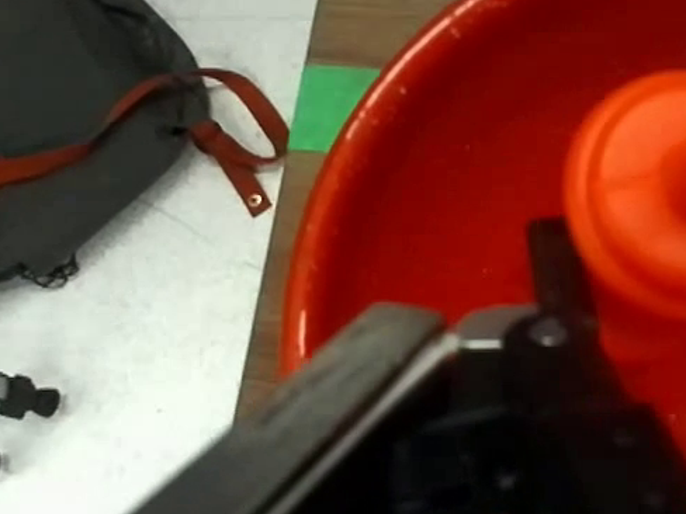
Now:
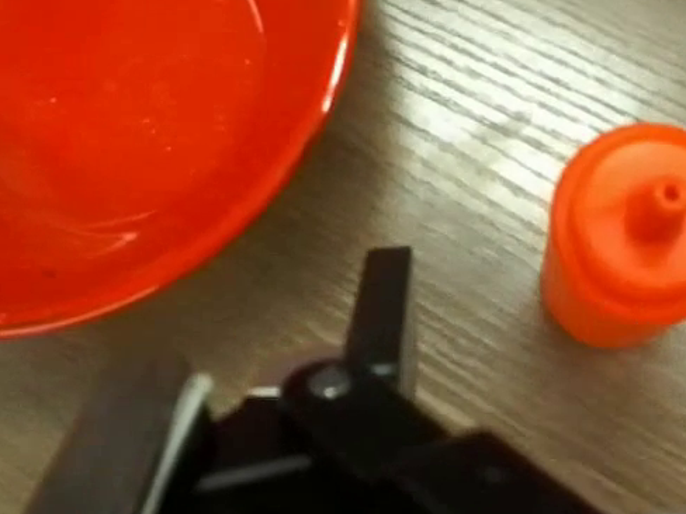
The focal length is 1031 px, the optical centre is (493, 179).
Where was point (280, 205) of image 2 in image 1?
out of view
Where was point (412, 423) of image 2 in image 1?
on the gripper
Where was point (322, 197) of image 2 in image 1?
out of view
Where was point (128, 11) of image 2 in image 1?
out of view
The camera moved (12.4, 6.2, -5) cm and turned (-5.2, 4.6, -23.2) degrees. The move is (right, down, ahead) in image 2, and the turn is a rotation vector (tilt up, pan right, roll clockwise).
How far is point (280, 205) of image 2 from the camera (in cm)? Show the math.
In image 1: out of view, so can't triangulate
Depth by eye: about 29.0 cm
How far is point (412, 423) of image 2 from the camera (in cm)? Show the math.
In image 1: it moves with the camera, so can't triangulate
Depth by eye: about 11.0 cm
